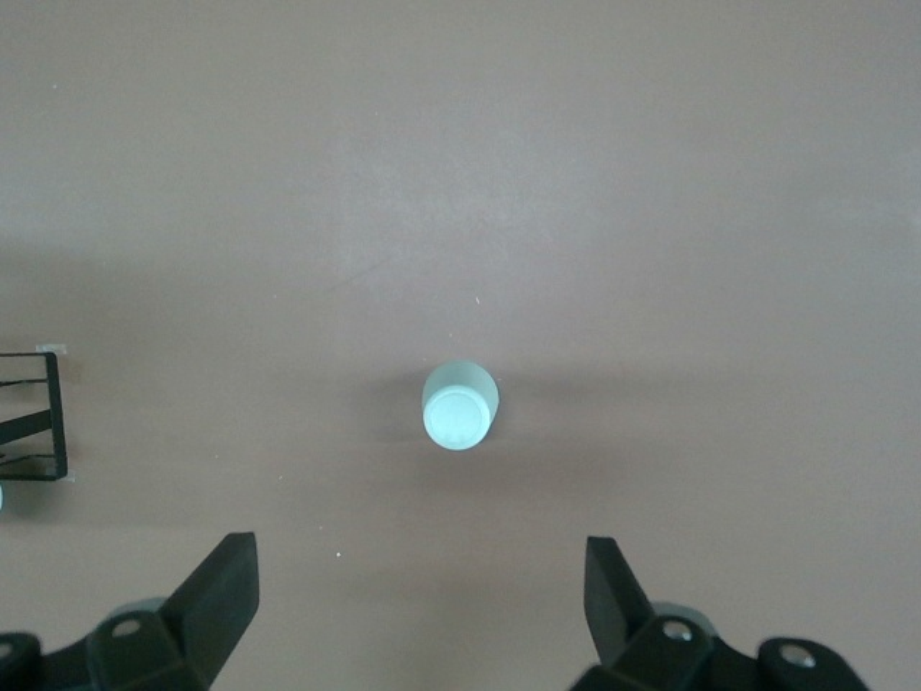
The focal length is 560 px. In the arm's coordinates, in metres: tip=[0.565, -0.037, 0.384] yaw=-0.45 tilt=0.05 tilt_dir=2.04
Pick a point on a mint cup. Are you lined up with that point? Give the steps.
Mint cup: pixel (461, 405)
Where the gripper would land: (461, 387)
Gap right in the picture ≈ 0.000 m
Gap up in the picture ≈ -0.014 m
Picture right, in the arm's axes = (cos(yaw), sin(yaw)) = (cos(-0.45), sin(-0.45)) = (0.900, -0.435)
Picture up, in the arm's axes = (-sin(yaw), cos(yaw)) = (0.435, 0.900)
Move = gap right × picture right + gap up × picture up = 0.000 × (0.900, -0.435) + (-0.014) × (0.435, 0.900) = (-0.006, -0.013) m
Target = tip + move = (0.565, -0.037) + (-0.006, -0.013) = (0.559, -0.050) m
Distance to move = √((-0.006)² + (-0.013)²) = 0.014 m
Lined up (within 0.02 m)? 0.014 < 0.02, so yes
